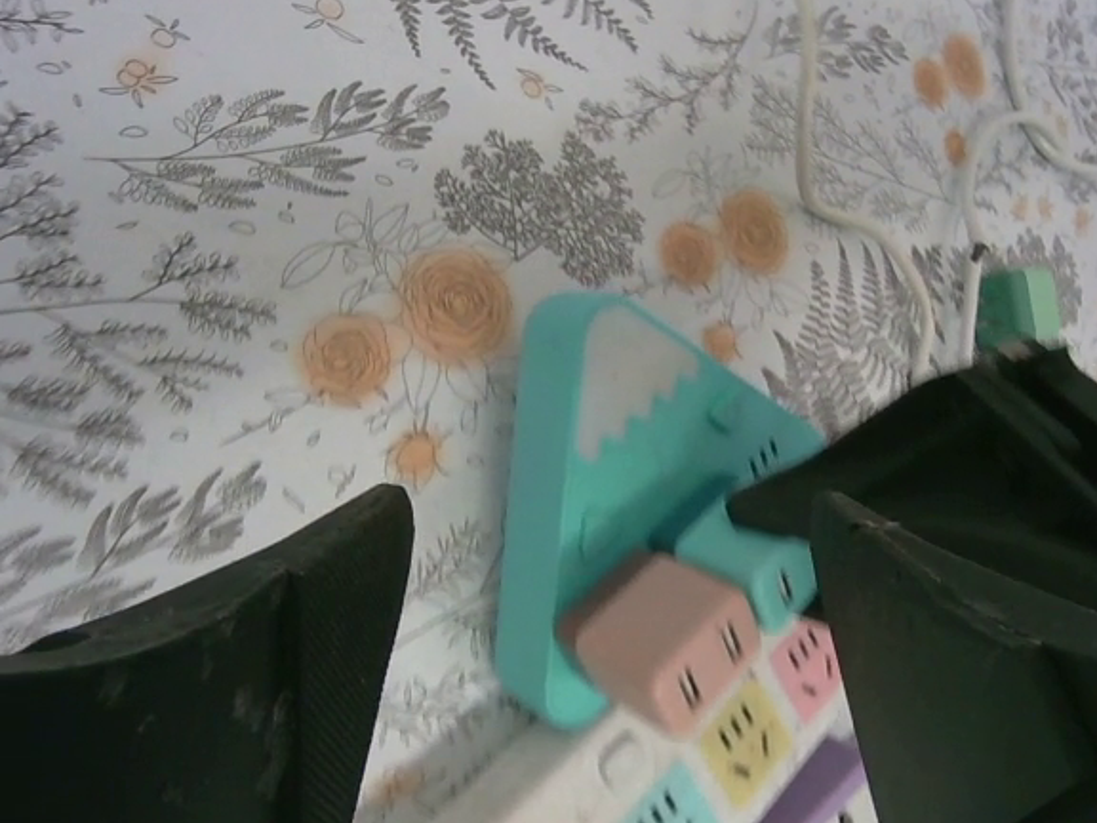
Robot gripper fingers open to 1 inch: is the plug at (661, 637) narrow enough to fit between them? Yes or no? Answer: no
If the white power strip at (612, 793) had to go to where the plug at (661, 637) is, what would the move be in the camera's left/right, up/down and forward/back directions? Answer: right 0.5 inches / up 2.4 inches / back 1.4 inches
